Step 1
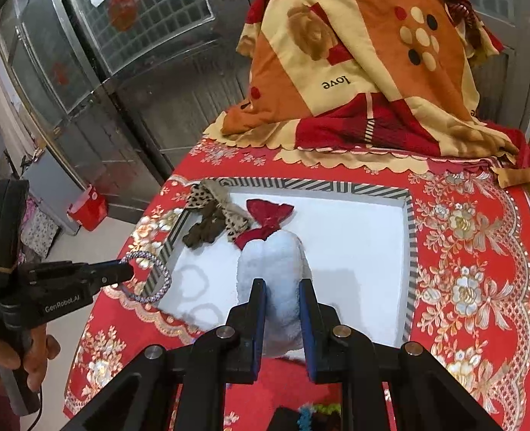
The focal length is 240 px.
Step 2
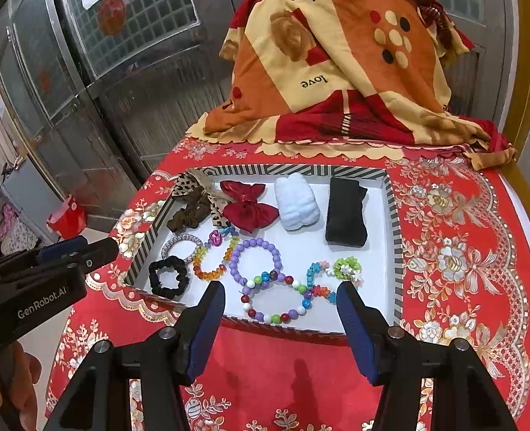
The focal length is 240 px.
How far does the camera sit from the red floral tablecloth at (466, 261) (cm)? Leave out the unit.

21.6

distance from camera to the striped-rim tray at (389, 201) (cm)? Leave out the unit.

27.5

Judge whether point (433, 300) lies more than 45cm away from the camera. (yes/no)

No

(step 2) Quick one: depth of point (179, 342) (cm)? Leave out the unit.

7.1

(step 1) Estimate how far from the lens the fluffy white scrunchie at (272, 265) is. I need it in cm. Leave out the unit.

12.7

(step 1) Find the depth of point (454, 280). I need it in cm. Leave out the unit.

21.2

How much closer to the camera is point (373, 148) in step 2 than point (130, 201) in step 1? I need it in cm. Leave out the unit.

143.3

